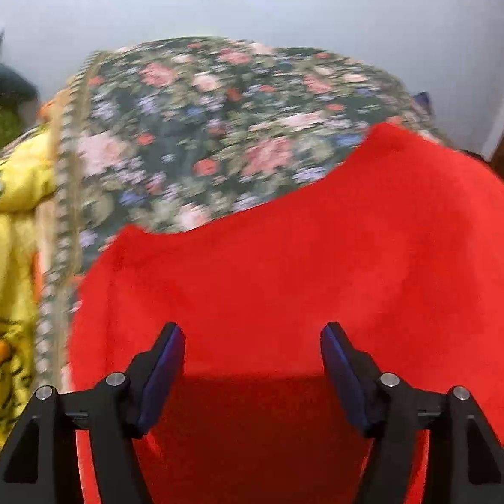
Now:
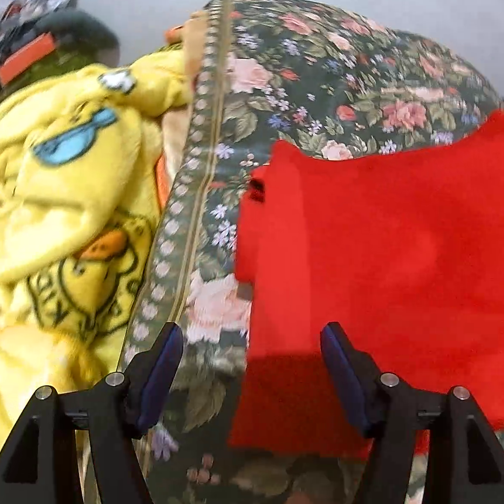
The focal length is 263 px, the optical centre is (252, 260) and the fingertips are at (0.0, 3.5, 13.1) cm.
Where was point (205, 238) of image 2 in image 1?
[69, 335]
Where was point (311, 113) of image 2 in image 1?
[167, 177]
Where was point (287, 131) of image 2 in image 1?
[141, 205]
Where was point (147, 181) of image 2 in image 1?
[23, 285]
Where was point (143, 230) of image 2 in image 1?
[22, 334]
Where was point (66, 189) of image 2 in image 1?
out of view
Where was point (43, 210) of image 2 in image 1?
out of view
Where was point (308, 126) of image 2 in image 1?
[163, 193]
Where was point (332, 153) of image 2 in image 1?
[186, 220]
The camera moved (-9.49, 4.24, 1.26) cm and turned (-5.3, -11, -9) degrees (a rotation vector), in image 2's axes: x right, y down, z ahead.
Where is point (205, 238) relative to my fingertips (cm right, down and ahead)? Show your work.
Same point in image 1: (69, 335)
Lens distortion: too large to triangulate
Depth by eye ~ 20.4 cm
Right of the camera = (x - centre x) * depth / focal length = (205 - 252) * 20.4 / 263 = -3.6 cm
Down from the camera = (y - centre y) * depth / focal length = (238 - 260) * 20.4 / 263 = -1.7 cm
Offset = (right, down, depth) - fingertips = (-3.6, -1.7, 20.4) - (0.0, 3.5, 13.1) = (-3.6, -5.2, 7.3) cm
Is that point where the fingertips would close? no
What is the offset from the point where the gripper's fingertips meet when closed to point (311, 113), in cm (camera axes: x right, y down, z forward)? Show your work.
Same point in image 1: (167, 177)
Lens distortion: too large to triangulate
Depth by eye ~ 27.0 cm
Right of the camera ~ 6.9 cm
Down from the camera ~ -17.3 cm
Offset = (right, down, depth) - fingertips = (6.9, -17.3, 27.0) - (0.0, 3.5, 13.1) = (6.9, -20.8, 13.9) cm
Is that point where the fingertips would close? no
